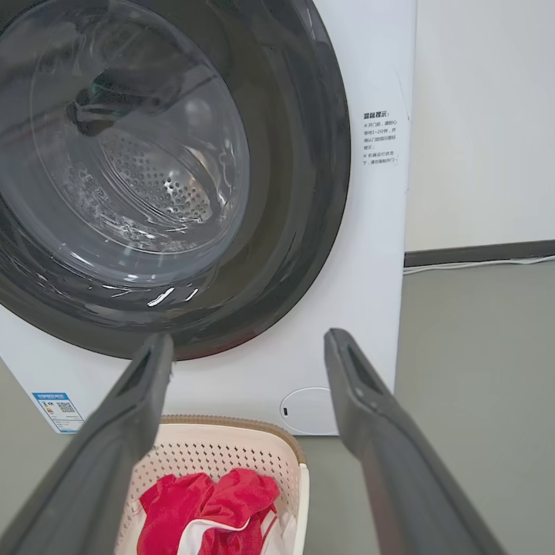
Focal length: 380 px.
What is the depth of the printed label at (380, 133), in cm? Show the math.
Real size ≈ 4.8 cm
Endpoints: (380, 111), (380, 164)
Size in pixels = 164 - 111 = 53 px
Depth = focal length × real size / size in pixels = 380 × 4.8 / 53 = 34.4 cm
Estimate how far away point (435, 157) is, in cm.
73.6
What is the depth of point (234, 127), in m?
0.379
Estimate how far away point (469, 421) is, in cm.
58.4
